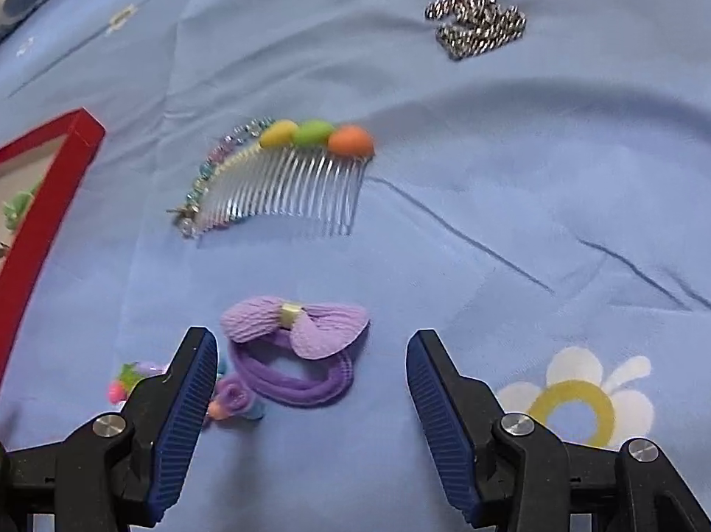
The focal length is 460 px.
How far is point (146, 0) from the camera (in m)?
0.435
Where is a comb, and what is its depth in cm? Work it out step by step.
Location: (290, 188)
Edge pixels: (274, 121), (275, 216)
Size in the image = sqrt((275 - 274)^2 + (216 - 121)^2) = 95 px
Actual size ≈ 4.4 cm
Distance from the camera = focal length * actual size / size in the image = 460 * 4.4 / 95 = 21.3 cm
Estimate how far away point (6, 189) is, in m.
0.364
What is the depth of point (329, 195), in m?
0.187
